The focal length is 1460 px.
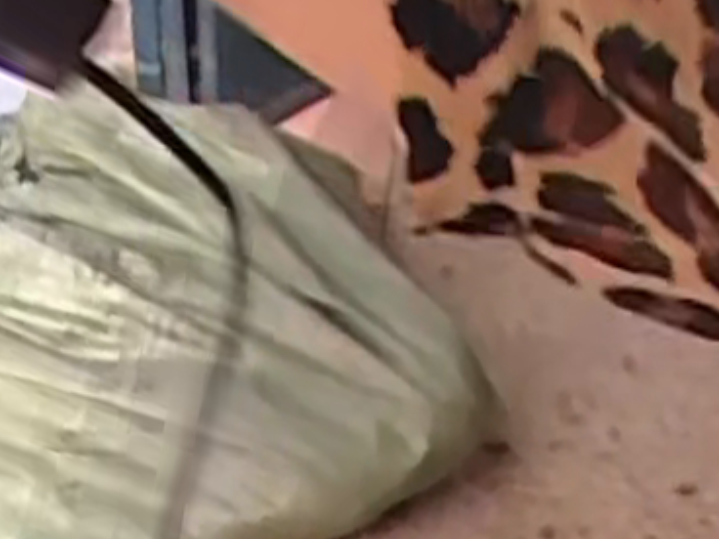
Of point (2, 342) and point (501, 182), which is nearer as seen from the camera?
point (501, 182)

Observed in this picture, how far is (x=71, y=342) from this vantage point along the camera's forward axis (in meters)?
1.413

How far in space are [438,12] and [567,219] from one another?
5.6 centimetres

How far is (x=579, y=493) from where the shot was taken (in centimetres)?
150.4

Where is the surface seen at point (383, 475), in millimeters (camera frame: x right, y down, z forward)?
(21, 184, 1308)

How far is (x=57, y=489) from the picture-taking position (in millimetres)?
1342

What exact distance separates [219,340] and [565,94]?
1.117 metres

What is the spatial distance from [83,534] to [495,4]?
108.8cm

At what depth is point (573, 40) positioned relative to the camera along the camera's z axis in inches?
11.60

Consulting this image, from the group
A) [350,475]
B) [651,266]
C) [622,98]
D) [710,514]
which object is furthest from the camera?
[710,514]

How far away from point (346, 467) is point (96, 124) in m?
0.452

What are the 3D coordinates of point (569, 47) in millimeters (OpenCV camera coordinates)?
(42, -45, 299)

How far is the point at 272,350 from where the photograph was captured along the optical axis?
1.397 m

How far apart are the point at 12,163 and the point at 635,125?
135.8cm

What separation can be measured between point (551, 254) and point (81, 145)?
1226 mm

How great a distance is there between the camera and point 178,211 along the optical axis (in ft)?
4.703

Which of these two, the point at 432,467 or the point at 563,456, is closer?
the point at 432,467

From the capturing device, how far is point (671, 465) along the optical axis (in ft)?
4.919

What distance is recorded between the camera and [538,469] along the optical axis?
1514 millimetres

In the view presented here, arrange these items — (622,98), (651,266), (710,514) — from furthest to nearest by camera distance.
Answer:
(710,514), (651,266), (622,98)

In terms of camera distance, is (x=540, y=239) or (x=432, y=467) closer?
(x=540, y=239)

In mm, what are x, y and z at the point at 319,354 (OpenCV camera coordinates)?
(-39, 82, 1400)

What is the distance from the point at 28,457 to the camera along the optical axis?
1381 millimetres
